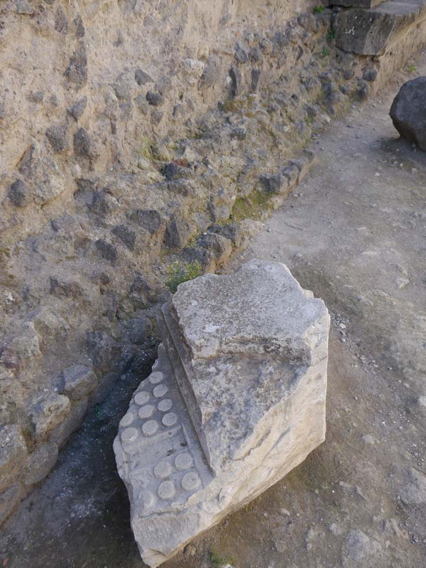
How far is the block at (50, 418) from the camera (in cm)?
177.2
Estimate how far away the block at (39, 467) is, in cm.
174.9
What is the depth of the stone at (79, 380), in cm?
191.3
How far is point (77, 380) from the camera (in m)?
1.87
